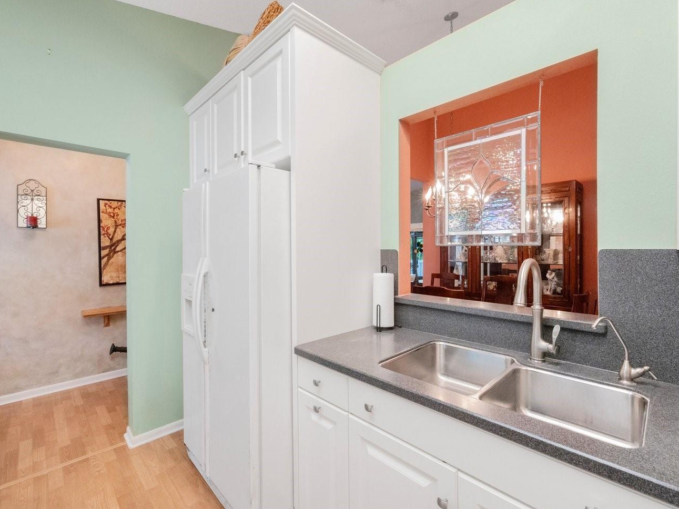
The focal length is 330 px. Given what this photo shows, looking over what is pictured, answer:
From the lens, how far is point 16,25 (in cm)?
201

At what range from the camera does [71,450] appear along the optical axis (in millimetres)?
2349

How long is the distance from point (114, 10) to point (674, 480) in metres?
3.62

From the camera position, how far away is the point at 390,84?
2.04 m

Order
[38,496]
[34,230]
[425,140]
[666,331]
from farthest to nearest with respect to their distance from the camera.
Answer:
[425,140]
[34,230]
[38,496]
[666,331]

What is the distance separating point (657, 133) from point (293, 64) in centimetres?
151

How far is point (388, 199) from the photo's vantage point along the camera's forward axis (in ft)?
6.77

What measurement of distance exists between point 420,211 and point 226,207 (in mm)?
4375

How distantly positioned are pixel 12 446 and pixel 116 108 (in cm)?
258

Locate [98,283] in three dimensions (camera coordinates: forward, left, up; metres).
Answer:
(3.56, 2.64, -0.32)

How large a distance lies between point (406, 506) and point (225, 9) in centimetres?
323

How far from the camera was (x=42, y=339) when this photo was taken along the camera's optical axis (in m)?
3.24

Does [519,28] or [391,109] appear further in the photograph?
[391,109]

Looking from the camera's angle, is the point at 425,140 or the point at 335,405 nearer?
the point at 335,405

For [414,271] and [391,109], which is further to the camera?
[414,271]

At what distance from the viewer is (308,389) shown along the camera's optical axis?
1.61 m

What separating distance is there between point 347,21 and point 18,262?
12.2ft

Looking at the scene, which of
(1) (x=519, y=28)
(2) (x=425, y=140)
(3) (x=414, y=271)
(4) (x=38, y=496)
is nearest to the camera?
(1) (x=519, y=28)

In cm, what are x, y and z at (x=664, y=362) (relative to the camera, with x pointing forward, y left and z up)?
(119, -113, -37)

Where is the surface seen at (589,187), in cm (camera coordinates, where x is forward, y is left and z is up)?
(352, -259, 70)

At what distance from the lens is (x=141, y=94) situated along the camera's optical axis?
2477 millimetres

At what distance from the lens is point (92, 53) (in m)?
2.28

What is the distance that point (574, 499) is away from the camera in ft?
2.73
